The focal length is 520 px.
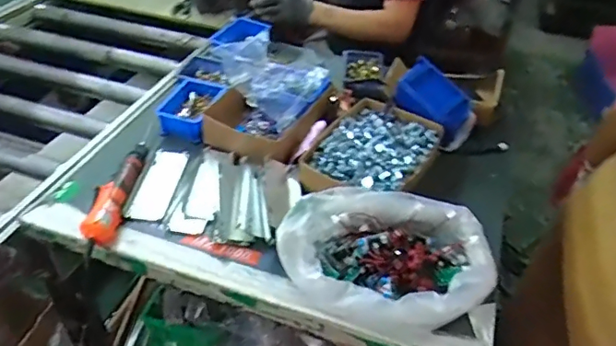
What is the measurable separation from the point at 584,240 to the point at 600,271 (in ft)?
0.32

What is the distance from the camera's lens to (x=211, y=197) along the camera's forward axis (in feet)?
2.96

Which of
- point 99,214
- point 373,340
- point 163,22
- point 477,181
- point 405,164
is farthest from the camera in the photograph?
point 163,22

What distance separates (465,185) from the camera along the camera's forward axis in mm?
1091

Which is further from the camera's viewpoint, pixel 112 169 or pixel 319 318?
pixel 112 169

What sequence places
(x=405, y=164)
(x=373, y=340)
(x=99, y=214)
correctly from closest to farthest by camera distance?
(x=373, y=340) → (x=99, y=214) → (x=405, y=164)

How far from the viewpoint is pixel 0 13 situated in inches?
60.69

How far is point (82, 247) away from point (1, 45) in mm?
937

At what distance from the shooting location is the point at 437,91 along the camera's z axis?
102.4 cm

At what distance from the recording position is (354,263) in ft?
2.63

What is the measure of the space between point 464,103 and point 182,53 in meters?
0.88

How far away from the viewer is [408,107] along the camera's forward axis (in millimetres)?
1083

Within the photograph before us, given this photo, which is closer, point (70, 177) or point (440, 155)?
point (70, 177)

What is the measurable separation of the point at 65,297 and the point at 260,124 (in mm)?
500

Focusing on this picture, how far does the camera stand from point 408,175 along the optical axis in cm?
93.7

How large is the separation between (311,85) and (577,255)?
1.950 ft

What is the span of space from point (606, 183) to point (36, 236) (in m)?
1.02

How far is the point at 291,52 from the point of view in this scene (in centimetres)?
134.5

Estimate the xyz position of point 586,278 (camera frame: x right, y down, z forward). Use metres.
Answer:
(0.452, 0.171, 0.850)

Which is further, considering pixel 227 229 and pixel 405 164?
pixel 405 164

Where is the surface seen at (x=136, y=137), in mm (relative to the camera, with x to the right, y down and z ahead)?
(-343, -71, 1047)

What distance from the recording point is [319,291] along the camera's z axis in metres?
0.76

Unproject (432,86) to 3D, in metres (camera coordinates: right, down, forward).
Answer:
(0.245, -0.169, 1.030)
